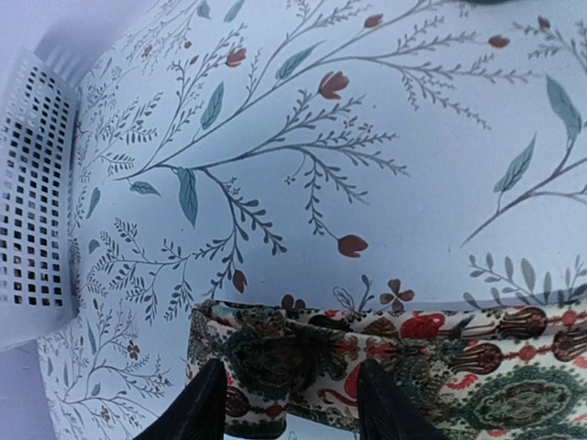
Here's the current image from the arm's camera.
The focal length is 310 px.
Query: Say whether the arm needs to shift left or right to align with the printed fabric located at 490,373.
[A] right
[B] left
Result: A
